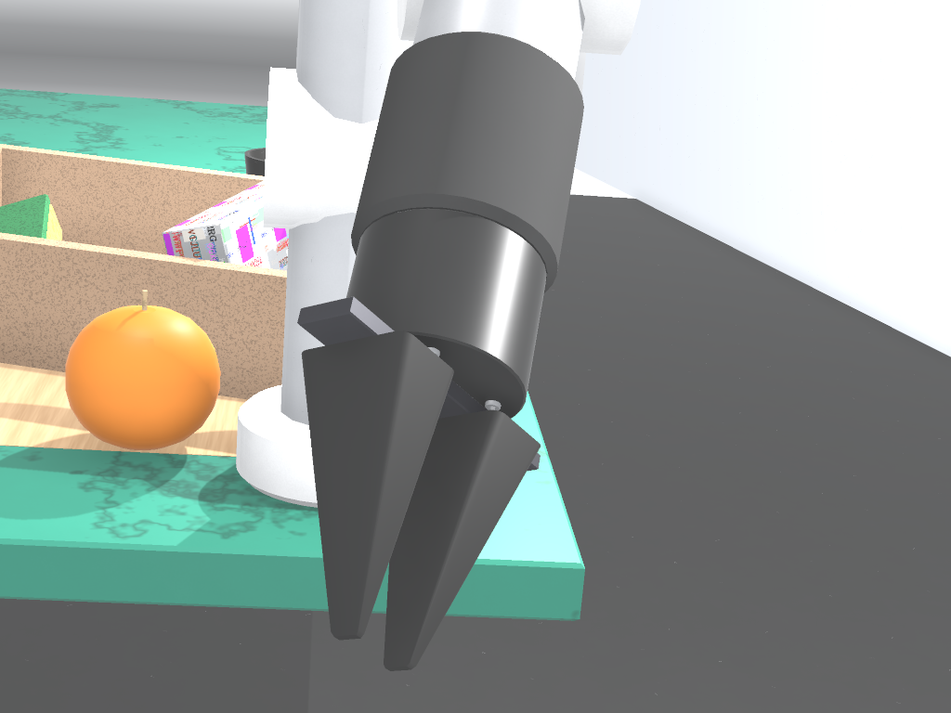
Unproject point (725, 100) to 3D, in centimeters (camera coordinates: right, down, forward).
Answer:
(74.7, -76.4, 496.9)

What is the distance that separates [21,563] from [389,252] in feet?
1.047

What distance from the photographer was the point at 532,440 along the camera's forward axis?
528 mm

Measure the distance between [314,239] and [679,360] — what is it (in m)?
3.047

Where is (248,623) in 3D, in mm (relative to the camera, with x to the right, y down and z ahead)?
(-323, 380, 2370)

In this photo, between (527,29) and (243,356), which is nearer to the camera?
(527,29)

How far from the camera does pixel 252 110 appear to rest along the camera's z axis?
6.302ft

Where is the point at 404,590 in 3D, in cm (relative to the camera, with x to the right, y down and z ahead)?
(-2.1, 7.0, 49.9)

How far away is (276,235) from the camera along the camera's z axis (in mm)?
1037

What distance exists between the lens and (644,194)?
5493 millimetres

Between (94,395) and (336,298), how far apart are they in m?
0.136

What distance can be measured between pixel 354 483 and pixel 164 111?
4.780ft

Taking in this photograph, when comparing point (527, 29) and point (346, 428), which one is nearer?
point (346, 428)

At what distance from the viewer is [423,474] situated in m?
0.519

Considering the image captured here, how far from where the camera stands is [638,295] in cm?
432.1

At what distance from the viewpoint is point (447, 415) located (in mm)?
524

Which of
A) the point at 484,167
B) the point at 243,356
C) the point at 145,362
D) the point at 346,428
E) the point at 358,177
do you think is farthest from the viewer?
the point at 243,356

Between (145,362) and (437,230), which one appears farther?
(145,362)

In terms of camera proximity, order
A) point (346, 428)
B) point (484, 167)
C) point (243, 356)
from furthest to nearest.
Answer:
point (243, 356) > point (484, 167) > point (346, 428)

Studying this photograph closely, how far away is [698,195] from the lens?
16.874ft

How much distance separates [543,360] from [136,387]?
2900 mm

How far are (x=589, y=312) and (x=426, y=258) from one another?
363.0 cm

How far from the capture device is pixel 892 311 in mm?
4212
